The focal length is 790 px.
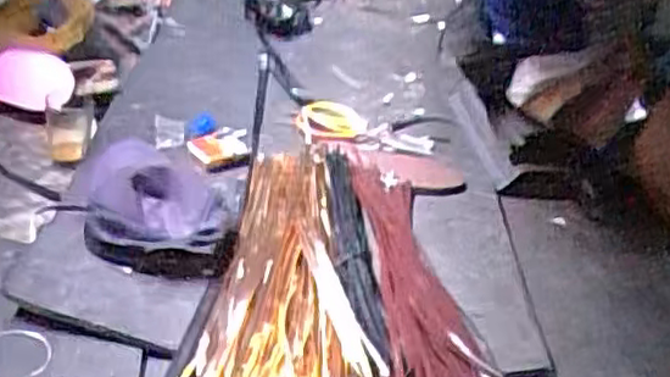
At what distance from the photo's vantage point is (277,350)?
2.634ft

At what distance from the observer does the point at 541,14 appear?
1110 millimetres

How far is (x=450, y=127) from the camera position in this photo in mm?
1321

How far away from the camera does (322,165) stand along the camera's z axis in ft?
3.686

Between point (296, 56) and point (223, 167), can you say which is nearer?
point (223, 167)

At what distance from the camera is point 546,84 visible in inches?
44.13

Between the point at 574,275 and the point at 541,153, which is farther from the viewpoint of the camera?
the point at 541,153

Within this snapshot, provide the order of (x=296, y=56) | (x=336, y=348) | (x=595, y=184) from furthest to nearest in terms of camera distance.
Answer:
1. (x=296, y=56)
2. (x=595, y=184)
3. (x=336, y=348)

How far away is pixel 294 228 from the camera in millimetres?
1022

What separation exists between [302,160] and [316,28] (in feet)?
1.624

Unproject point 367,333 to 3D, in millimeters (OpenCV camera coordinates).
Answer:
(35, 157, 853)

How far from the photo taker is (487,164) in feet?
3.916

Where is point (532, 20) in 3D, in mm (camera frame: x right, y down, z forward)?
(277, -235, 1126)

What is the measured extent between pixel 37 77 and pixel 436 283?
2.156ft

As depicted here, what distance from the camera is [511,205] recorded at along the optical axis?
115.3 centimetres

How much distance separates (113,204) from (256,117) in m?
0.394

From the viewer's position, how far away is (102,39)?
4.617 feet

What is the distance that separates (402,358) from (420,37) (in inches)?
33.06

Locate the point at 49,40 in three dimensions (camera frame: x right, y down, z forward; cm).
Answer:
(-49.0, -25.3, 134.3)

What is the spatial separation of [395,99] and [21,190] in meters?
0.661

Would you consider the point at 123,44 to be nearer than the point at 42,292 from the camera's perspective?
No

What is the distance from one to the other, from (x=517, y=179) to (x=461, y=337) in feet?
1.282

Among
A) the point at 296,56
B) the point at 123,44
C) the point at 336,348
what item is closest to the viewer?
the point at 336,348
